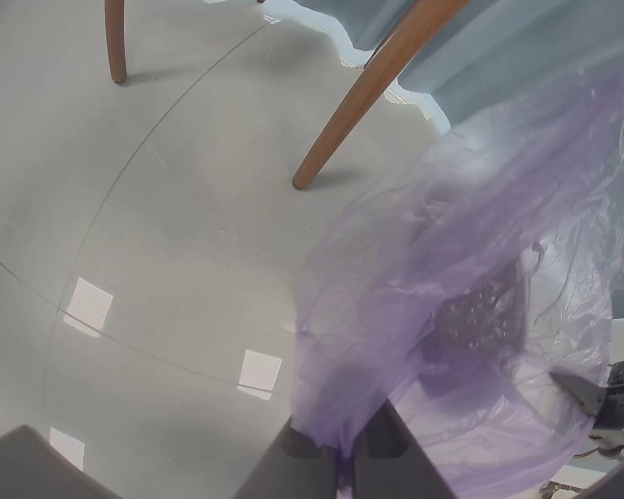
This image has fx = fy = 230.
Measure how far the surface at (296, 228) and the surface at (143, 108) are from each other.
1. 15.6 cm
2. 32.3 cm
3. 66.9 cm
2

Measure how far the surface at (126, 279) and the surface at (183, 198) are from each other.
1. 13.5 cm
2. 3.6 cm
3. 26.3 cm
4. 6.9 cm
1

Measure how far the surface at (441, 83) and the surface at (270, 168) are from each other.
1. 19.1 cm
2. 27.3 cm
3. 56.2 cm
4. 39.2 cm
3

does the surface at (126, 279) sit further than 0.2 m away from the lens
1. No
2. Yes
2

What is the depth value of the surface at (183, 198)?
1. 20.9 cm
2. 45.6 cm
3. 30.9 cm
3

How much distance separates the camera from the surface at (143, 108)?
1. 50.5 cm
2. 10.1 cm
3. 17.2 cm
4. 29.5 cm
4

